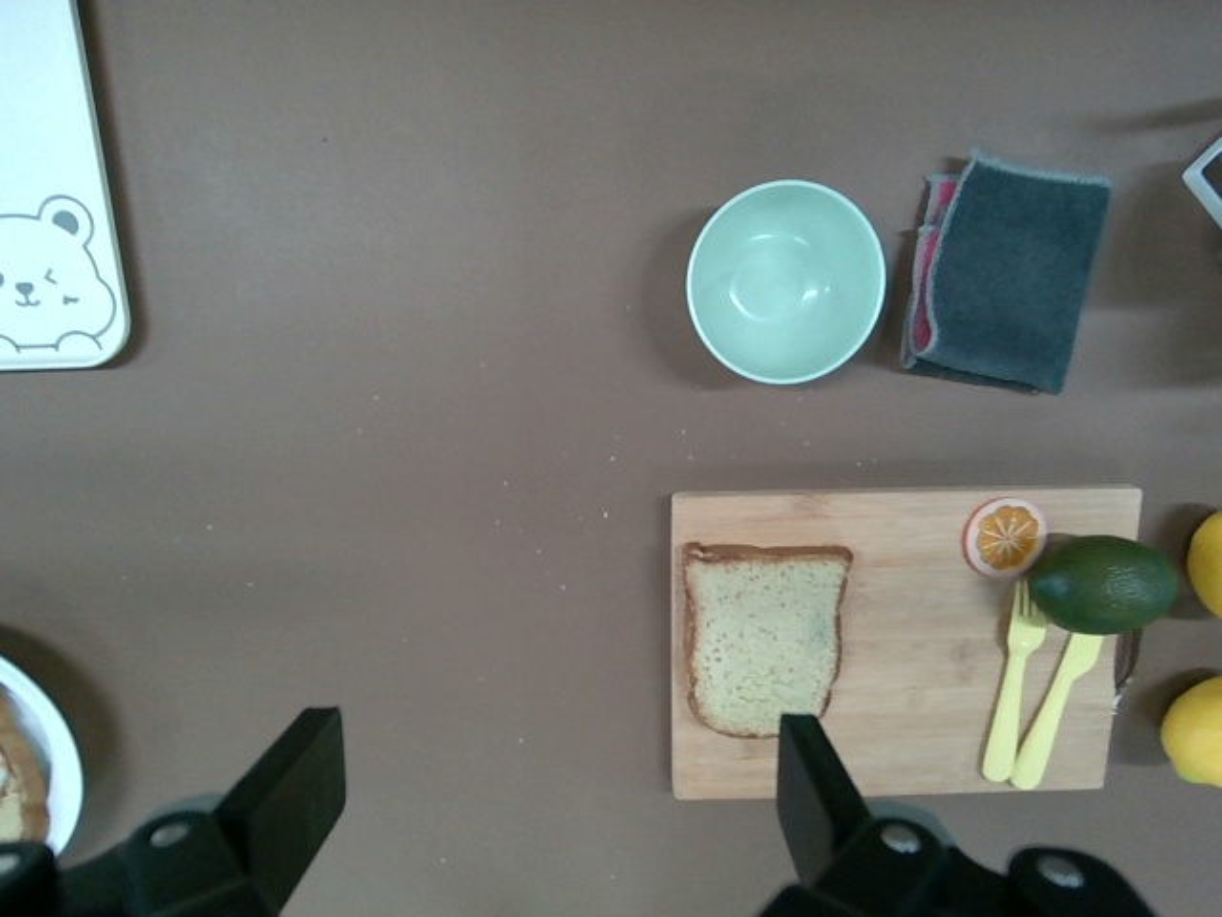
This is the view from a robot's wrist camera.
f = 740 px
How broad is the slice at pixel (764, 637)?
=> 11.3cm.
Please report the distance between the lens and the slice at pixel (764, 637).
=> 51.9cm.
